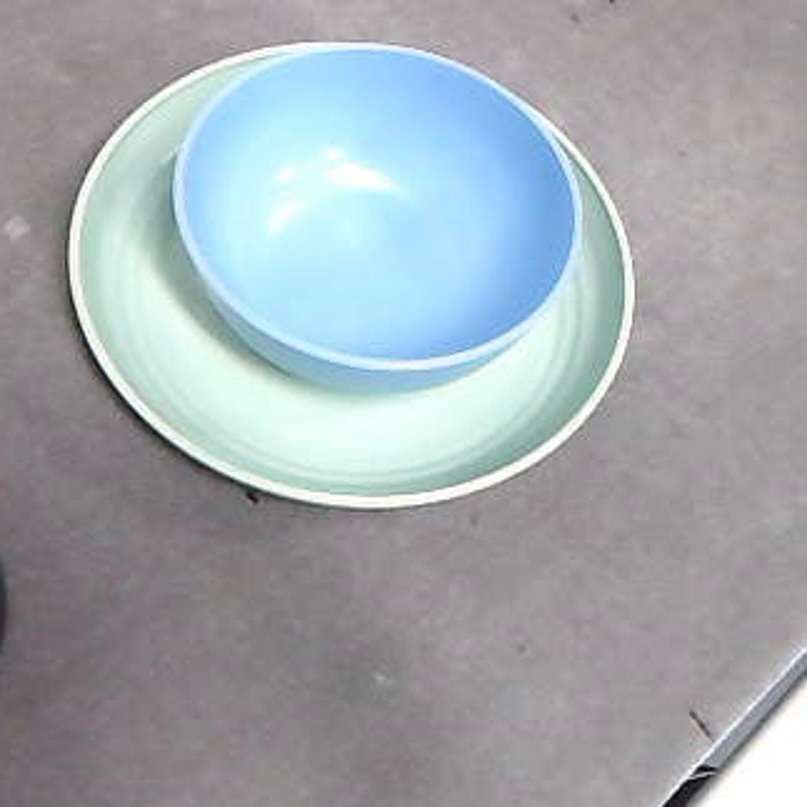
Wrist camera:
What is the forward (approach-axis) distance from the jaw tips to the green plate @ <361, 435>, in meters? 0.239 m ahead.
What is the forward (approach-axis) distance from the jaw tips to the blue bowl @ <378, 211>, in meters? 0.314 m ahead.
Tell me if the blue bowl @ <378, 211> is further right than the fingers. no
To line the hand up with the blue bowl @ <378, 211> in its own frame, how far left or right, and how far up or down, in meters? The sideways and vertical offset from the gripper's axis to the blue bowl @ <378, 211> is 0.020 m to the left and 0.049 m down.
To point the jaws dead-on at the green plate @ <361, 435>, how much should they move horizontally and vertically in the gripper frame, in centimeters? The gripper should go 2.4 cm to the left and 10.7 cm down.
